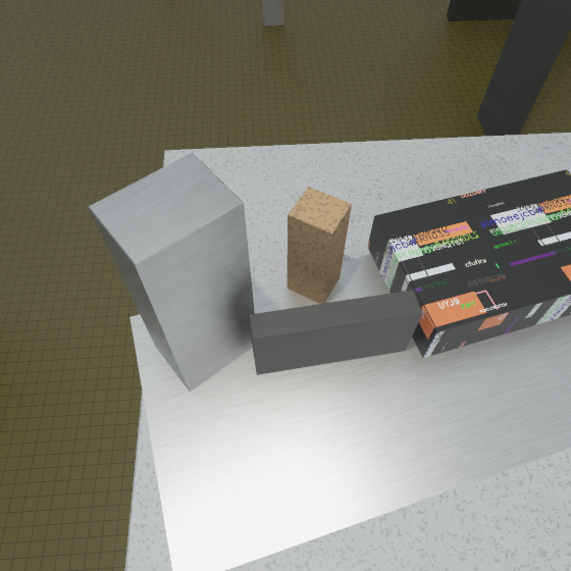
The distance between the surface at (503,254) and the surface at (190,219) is 325 millimeters.
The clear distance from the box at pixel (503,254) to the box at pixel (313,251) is 45 millimeters.
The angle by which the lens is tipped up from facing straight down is 33°.
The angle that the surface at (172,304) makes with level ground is 90°.
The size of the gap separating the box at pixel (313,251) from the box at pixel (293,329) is 40 millimeters.
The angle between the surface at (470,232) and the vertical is 90°.
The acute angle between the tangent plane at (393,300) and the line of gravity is 90°.
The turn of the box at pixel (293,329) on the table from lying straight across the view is 10°.
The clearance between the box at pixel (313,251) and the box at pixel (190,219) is 64 millimeters.
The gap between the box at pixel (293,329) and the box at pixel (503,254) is 10 millimeters.
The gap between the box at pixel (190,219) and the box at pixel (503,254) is 150 millimeters.
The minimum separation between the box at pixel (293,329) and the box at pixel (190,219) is 5 millimeters.
